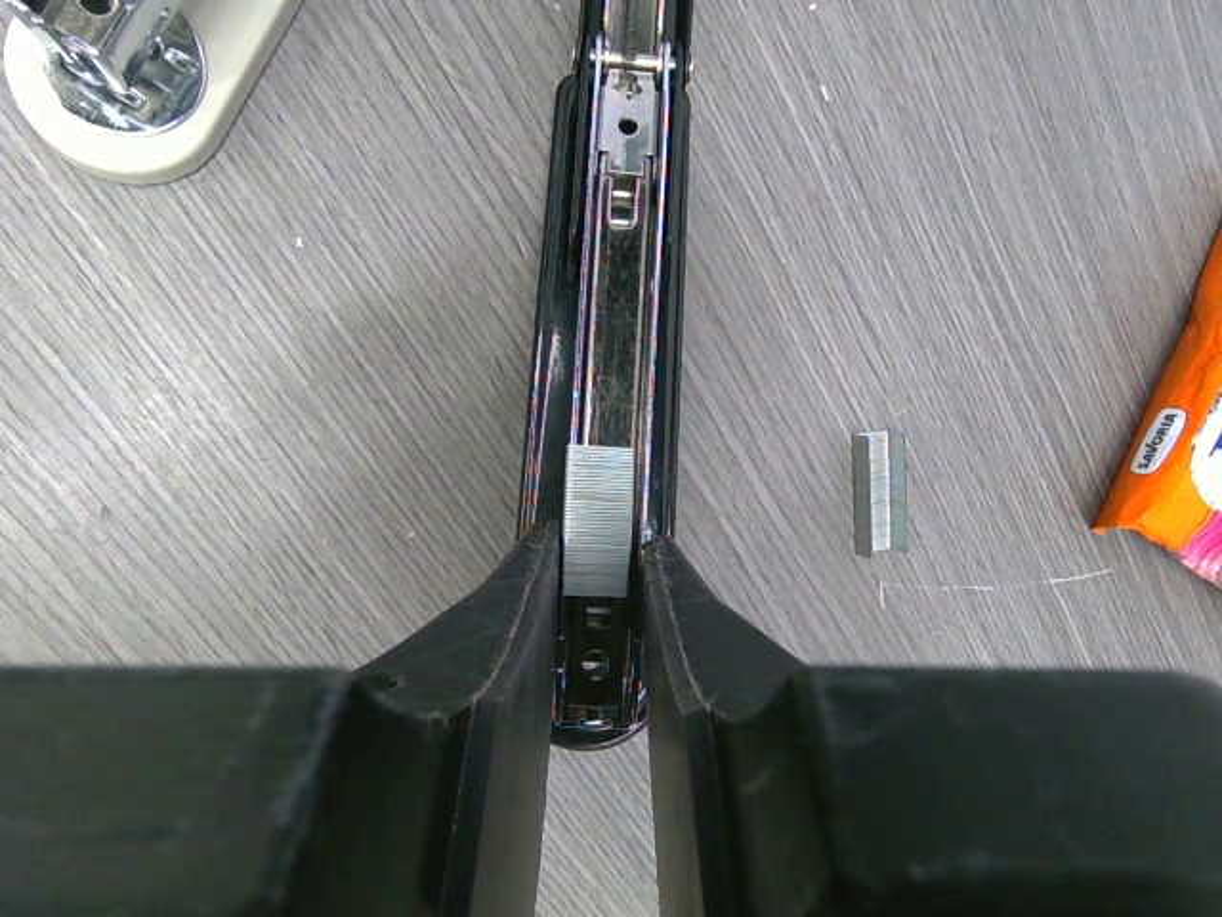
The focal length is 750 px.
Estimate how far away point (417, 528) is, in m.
0.177
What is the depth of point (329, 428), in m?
0.169
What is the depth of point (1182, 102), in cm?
24.2
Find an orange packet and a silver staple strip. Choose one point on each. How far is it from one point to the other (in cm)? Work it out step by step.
Orange packet: pixel (1165, 497), depth ≈ 22.8 cm
Silver staple strip: pixel (881, 469), depth ≈ 21.7 cm
Difference across the image ≈ 9.3 cm
Depth difference = 22.8 − 21.7 = 1.1 cm
Straight-line distance = √(difference across the image² + depth difference²) = √(9.3² + 1.1²) = 9.4 cm
